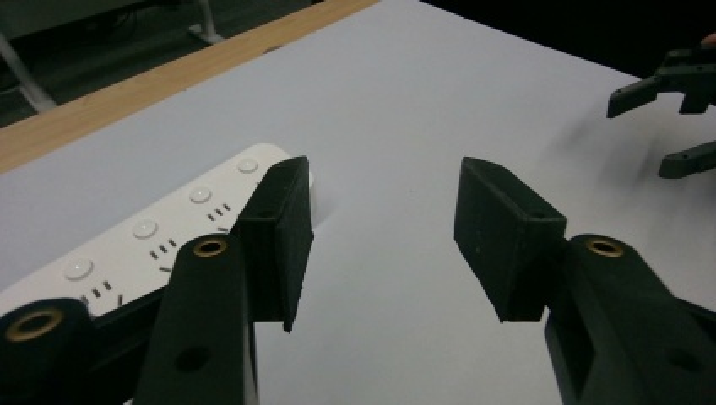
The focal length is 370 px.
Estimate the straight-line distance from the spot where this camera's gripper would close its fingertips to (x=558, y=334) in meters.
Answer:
0.054

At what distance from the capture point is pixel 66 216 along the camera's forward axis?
0.926ft

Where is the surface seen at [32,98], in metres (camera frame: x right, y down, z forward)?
(-1.204, -0.386, 1.346)

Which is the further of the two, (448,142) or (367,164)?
(448,142)

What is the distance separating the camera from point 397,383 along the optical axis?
8.58 inches

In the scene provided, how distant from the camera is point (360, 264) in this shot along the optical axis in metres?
0.270

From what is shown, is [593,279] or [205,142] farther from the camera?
[205,142]

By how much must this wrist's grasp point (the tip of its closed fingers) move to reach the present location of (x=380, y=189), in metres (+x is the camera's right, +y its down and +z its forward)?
(0.010, -0.013, 0.208)

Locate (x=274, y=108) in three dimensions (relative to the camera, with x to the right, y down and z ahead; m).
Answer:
(-0.088, -0.099, 0.385)

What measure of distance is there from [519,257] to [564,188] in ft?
0.969

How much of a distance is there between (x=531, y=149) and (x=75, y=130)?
0.462m

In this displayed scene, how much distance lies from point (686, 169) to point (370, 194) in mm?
237

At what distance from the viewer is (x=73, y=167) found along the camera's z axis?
0.315m

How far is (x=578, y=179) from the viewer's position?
34.0cm

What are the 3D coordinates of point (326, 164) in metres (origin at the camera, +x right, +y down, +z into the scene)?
(-0.029, -0.035, 0.336)

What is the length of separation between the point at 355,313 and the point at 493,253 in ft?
0.564

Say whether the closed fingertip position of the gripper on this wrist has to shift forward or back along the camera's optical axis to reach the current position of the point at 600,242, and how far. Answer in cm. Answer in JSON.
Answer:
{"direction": "back", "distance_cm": 3.6}

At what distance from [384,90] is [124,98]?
0.294 metres

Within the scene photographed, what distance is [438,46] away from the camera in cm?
49.0

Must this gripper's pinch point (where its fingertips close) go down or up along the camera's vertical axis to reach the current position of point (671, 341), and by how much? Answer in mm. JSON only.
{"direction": "down", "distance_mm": 18}

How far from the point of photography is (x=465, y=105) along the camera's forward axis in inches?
15.97

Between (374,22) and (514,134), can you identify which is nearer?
(514,134)

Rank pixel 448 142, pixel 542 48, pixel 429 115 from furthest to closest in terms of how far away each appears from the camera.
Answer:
pixel 542 48, pixel 429 115, pixel 448 142

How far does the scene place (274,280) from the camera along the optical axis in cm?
8.2

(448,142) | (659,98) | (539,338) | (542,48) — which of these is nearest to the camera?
(539,338)

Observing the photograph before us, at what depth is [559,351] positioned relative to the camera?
0.072 m

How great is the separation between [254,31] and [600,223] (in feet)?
1.630
